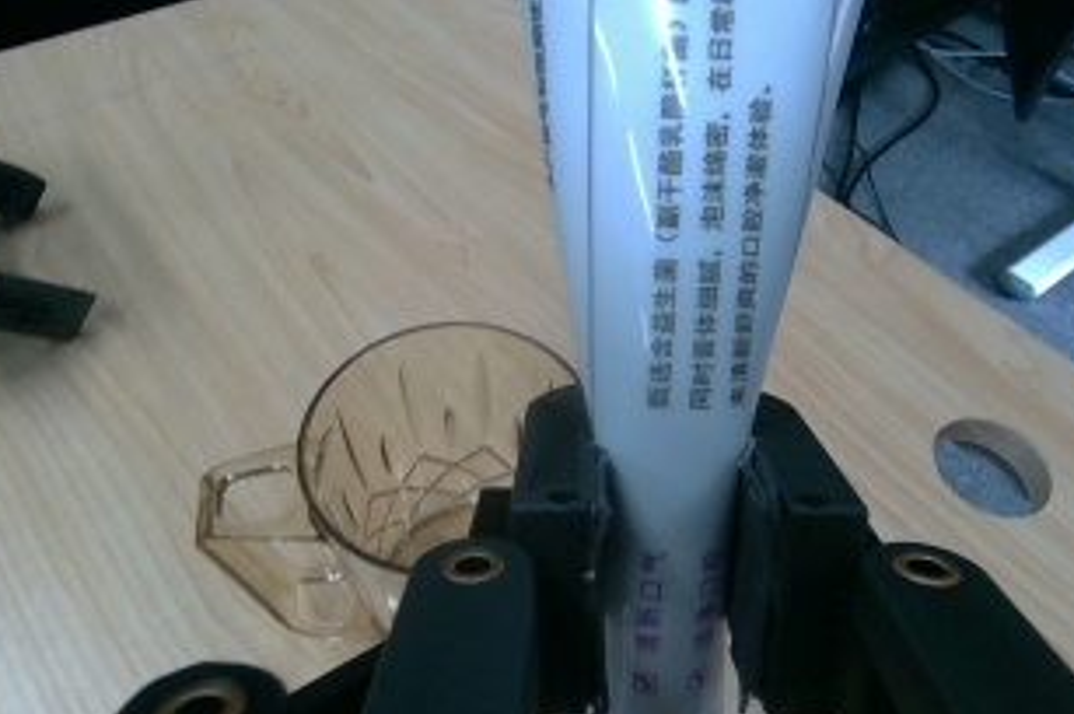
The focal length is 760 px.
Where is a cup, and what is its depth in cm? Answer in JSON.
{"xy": [414, 425], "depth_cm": 25.3}
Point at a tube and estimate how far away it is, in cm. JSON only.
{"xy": [687, 82], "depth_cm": 6.1}
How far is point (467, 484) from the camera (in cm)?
28.2
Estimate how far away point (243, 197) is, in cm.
40.0
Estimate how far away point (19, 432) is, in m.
0.307
